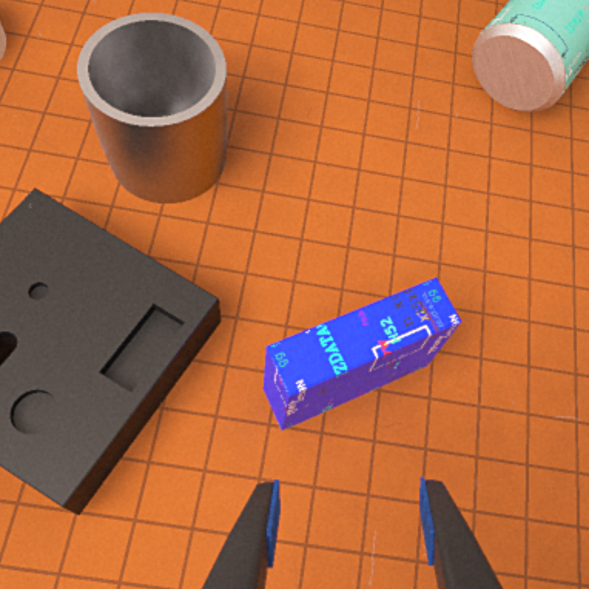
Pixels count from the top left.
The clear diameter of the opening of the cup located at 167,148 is 51 mm.
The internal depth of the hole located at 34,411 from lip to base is 4 mm.
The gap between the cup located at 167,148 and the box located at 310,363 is 99 mm.
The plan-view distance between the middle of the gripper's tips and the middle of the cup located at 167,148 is 192 mm.
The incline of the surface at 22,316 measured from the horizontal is 0°.
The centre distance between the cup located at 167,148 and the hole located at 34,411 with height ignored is 140 mm.
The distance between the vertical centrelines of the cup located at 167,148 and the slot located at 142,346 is 109 mm.
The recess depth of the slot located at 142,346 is 7 mm.
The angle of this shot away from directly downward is 24°.
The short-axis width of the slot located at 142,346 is 15 mm.
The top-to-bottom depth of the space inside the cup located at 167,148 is 60 mm.
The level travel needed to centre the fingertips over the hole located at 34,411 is 112 mm.
